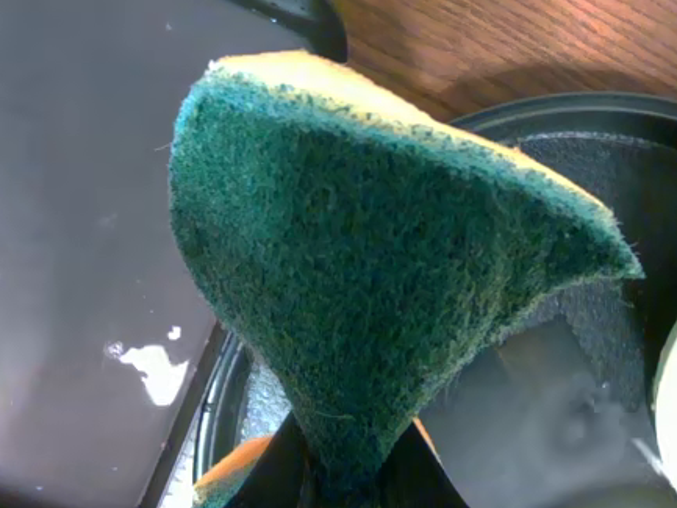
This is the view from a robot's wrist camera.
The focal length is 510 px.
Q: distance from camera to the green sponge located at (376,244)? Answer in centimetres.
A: It's about 6.8 centimetres away.
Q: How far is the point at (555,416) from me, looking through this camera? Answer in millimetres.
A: 259 millimetres, roughly.
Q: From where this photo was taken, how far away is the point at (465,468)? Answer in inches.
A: About 10.2 inches.
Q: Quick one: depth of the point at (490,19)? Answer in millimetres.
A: The depth is 227 millimetres.
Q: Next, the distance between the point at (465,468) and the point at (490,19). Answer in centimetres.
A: Estimated: 21.8 centimetres.
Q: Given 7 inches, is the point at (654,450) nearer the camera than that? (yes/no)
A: No
